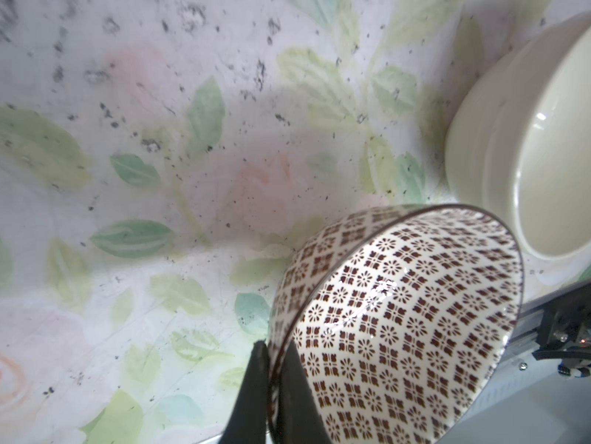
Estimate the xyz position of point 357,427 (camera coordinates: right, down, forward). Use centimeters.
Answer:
(3.0, 9.7, 13.2)

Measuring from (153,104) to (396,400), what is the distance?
18.7 centimetres

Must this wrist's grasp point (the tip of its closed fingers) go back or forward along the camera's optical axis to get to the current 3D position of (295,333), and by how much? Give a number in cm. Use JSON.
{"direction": "forward", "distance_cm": 4.1}

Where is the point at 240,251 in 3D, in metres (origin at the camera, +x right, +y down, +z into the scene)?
(-0.033, 0.016, 0.146)

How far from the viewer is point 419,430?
0.439ft

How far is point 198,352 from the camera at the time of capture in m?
0.156

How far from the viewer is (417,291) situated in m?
0.146

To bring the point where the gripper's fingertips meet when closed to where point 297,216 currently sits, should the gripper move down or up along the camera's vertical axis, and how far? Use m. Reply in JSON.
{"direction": "up", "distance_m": 0.052}

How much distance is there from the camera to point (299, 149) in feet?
0.462

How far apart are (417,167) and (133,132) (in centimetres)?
17.1

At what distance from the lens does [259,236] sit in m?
0.148

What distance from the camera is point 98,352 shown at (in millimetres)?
133

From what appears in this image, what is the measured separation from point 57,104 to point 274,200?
0.106 m

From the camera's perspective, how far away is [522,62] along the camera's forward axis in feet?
0.386

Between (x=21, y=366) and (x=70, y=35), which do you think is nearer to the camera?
(x=70, y=35)

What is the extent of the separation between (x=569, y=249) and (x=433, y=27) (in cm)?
14.1

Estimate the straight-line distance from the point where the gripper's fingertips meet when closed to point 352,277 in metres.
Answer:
0.067

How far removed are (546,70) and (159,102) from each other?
16.3 centimetres

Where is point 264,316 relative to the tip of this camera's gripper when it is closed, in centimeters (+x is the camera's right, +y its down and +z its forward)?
(-1.3, 1.0, 7.1)

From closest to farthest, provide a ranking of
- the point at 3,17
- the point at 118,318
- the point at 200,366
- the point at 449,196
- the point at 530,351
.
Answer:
the point at 3,17
the point at 118,318
the point at 200,366
the point at 449,196
the point at 530,351

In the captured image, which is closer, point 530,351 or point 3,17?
point 3,17

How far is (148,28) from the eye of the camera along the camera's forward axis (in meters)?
0.100

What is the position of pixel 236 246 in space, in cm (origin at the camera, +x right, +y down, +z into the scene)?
(-3.5, 1.3, 14.4)

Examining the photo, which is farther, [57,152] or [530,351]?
[530,351]

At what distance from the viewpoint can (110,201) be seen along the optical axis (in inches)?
4.46

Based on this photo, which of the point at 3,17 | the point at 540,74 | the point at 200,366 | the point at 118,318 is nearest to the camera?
the point at 3,17

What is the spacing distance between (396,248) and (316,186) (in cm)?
5.5
